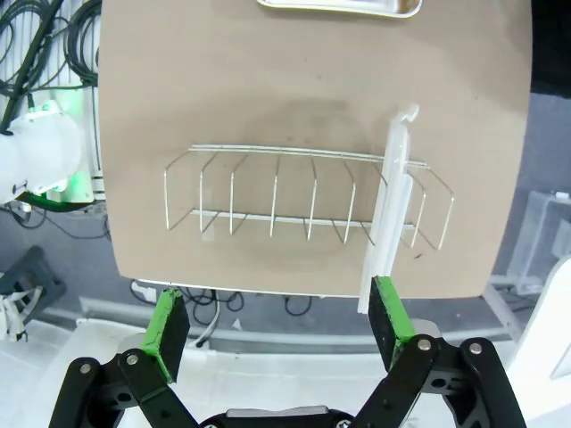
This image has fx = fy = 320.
camera-to-spot at (337, 270) distance - 0.44 meters
point-to-point distance the spot at (37, 61)–the spot at (536, 213) - 1.98 meters
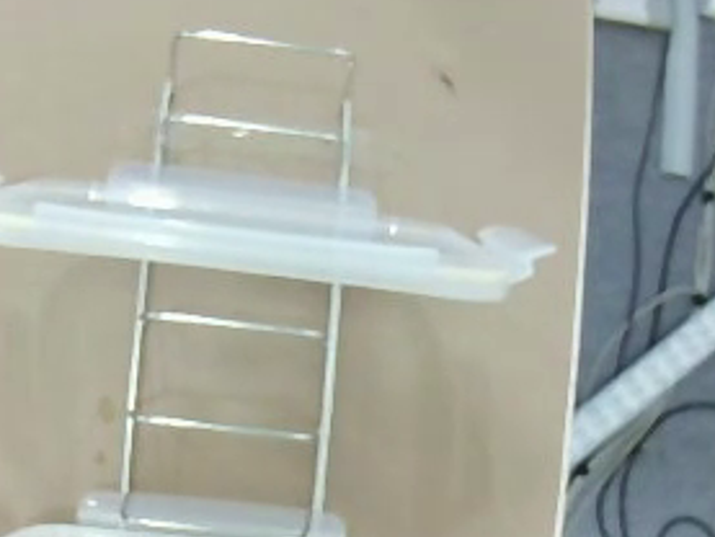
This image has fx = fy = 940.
camera-to-spot at (16, 148) distance - 0.44 meters
point-to-point distance the spot at (584, 520)–the spot at (16, 148) - 1.26 meters
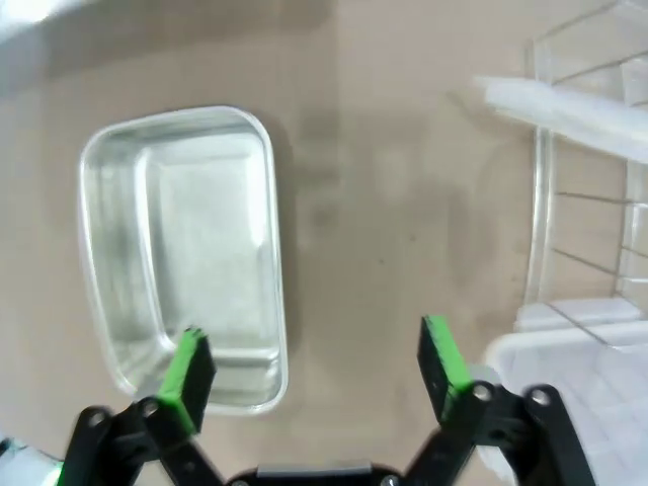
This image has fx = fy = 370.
camera-to-spot at (629, 362) distance - 0.23 meters
point-to-point distance the spot at (147, 251)–the spot at (629, 362) - 0.41 meters
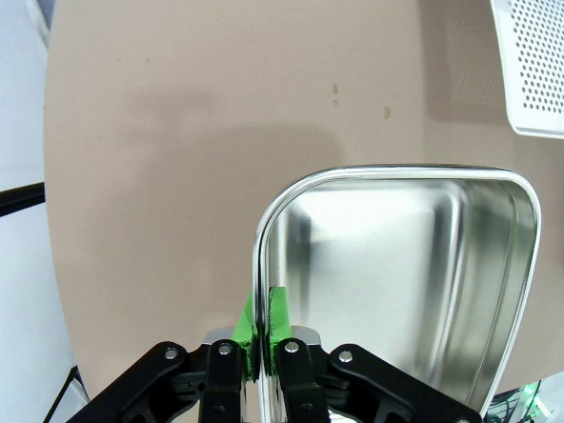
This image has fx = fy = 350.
camera-to-spot at (47, 20) distance - 1.04 meters
point-to-point distance the spot at (47, 20)–the spot at (177, 211) - 1.37 meters
